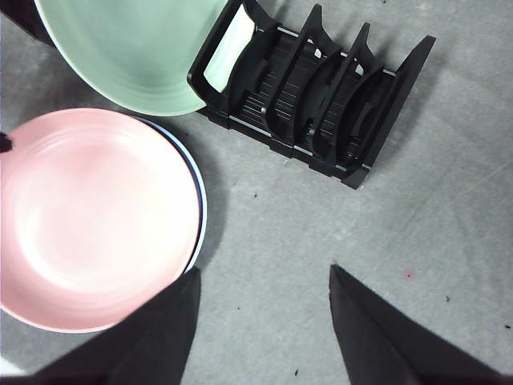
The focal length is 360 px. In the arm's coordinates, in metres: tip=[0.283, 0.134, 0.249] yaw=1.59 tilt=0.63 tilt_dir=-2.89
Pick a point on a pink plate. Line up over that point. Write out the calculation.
Pink plate: at (100, 208)
Going straight down, the gripper lands at: (301, 280)
Gap right in the picture ≈ -0.201 m
Gap up in the picture ≈ 0.069 m
Picture right, in the arm's axes = (cos(yaw), sin(yaw)) = (cos(1.59), sin(1.59)) = (-0.019, 1.000)
Picture up, in the arm's axes = (-sin(yaw), cos(yaw)) = (-1.000, -0.019)
Move = gap right · picture right + gap up · picture up = -0.201 · (-0.019, 1.000) + 0.069 · (-1.000, -0.019) = (-0.065, -0.202) m
New position = tip + move = (0.283, 0.134) + (-0.065, -0.202) = (0.218, -0.068) m
Distance to move = √((-0.065)² + (-0.202)²) = 0.212 m
Lined up to begin with (within 0.02 m)? 0.212 ≥ 0.02, so no
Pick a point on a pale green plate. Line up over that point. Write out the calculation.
Pale green plate: at (134, 48)
Going straight down, the gripper lands at: (301, 280)
Gap right in the picture ≈ -0.137 m
Gap up in the picture ≈ 0.194 m
Picture right, in the arm's axes = (cos(yaw), sin(yaw)) = (cos(1.59), sin(1.59)) = (-0.019, 1.000)
Picture up, in the arm's axes = (-sin(yaw), cos(yaw)) = (-1.000, -0.019)
Move = gap right · picture right + gap up · picture up = -0.137 · (-0.019, 1.000) + 0.194 · (-1.000, -0.019) = (-0.191, -0.141) m
New position = tip + move = (0.283, 0.134) + (-0.191, -0.141) = (0.092, -0.007) m
Distance to move = √((-0.191)² + (-0.141)²) = 0.237 m
Lined up to begin with (within 0.02 m)? 0.237 ≥ 0.02, so no
